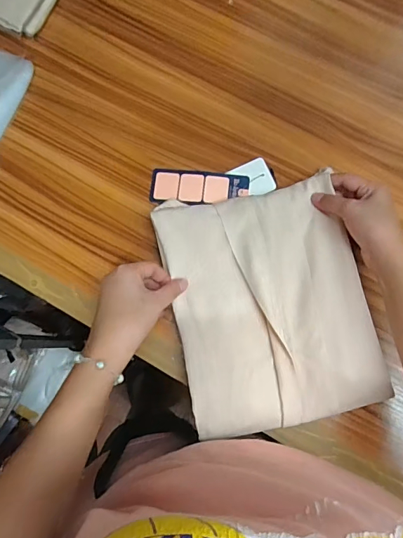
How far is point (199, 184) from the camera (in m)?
0.506
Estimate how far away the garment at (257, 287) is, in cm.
44.9
